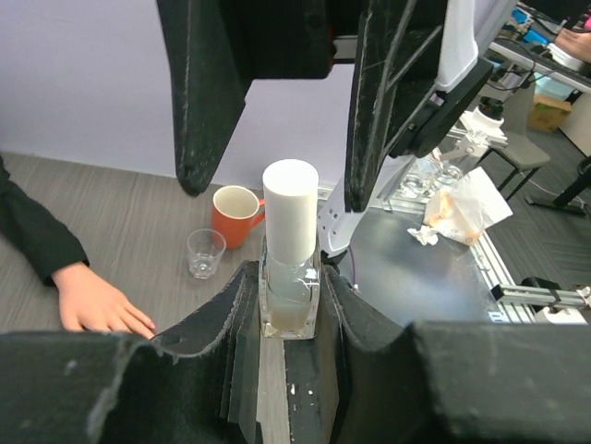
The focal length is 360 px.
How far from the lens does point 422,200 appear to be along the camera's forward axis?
38.48 inches

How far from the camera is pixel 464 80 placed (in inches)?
15.54

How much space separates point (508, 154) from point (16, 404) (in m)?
2.60

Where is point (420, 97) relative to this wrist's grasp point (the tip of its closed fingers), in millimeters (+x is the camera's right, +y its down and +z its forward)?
(57, -73, 6)

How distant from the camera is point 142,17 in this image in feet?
1.96

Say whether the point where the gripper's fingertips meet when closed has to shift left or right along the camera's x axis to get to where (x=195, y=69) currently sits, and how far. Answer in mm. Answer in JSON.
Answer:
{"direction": "left", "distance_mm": 31}

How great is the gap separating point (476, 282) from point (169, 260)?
675 millimetres

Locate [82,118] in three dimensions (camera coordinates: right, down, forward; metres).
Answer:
(-0.422, -0.207, 0.709)

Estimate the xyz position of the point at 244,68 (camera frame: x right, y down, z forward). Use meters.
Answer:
(-0.023, -0.070, 0.163)

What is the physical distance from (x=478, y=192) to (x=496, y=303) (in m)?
0.25

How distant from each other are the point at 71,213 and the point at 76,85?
0.24m

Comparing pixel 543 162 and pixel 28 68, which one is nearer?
pixel 28 68

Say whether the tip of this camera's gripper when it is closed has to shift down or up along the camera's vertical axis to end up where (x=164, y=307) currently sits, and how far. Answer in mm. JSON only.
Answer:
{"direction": "down", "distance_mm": 117}

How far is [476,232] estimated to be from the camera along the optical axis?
2.836 feet

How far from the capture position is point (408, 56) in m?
0.13

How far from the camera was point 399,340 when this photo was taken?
0.124 feet

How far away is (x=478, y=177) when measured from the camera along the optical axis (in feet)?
2.76

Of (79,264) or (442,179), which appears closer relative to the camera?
(79,264)

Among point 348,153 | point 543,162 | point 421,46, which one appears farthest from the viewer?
point 543,162

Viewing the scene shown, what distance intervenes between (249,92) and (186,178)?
2.107 ft

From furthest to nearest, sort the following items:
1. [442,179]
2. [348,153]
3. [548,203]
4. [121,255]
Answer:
1. [548,203]
2. [442,179]
3. [121,255]
4. [348,153]

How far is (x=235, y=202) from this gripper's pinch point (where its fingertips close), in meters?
0.54

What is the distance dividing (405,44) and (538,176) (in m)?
3.62

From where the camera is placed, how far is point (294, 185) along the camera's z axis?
0.329ft

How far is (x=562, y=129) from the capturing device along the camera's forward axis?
12.645ft

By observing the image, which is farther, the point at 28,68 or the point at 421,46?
the point at 28,68

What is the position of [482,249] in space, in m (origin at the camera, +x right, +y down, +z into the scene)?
(0.472, 0.064, 0.913)
